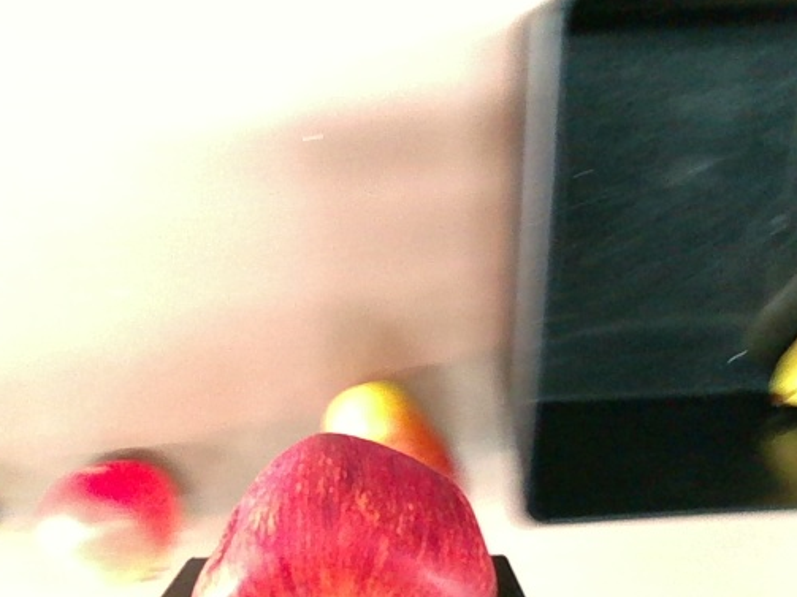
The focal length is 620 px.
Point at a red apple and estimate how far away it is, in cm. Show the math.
Pixel: (110, 517)
Opposite edges: (108, 460), (108, 577)
Size in the image = 577 - 460 = 117 px
True size ≈ 7.0 cm
Depth = focal length * true size / size in the image = 620 * 7.0 / 117 = 37.1 cm
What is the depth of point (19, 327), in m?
0.364
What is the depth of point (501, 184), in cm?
32.8
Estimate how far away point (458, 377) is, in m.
0.385
